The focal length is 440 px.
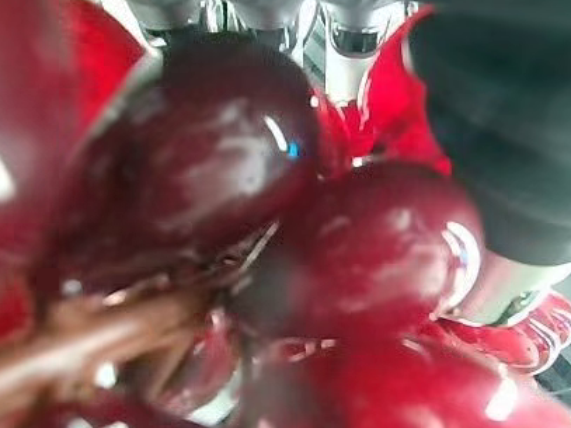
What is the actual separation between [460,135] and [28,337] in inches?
3.52

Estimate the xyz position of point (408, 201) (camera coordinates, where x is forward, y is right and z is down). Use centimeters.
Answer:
(8.9, 2.5, -0.3)

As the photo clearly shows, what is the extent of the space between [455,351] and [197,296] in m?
0.057

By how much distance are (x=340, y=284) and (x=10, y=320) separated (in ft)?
0.191

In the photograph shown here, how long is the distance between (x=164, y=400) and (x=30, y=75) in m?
0.064

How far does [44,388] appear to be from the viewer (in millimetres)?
77

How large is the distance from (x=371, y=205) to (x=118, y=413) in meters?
0.060

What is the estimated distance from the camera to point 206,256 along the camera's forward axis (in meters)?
0.095

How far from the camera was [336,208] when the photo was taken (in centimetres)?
9.1

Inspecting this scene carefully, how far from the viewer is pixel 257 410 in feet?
0.279

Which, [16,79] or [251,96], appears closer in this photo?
[16,79]

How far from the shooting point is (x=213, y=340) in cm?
9.9

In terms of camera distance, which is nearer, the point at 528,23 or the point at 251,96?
the point at 528,23

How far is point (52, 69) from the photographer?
0.075 meters

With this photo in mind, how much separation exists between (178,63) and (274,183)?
0.103 feet

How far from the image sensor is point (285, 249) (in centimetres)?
9.2

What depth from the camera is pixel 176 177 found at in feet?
0.293

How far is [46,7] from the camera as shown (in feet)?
0.247

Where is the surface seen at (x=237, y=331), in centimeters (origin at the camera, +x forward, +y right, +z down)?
(9.7, -1.1, 2.6)

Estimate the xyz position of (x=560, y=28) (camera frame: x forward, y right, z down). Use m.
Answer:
(0.062, 0.039, -0.026)
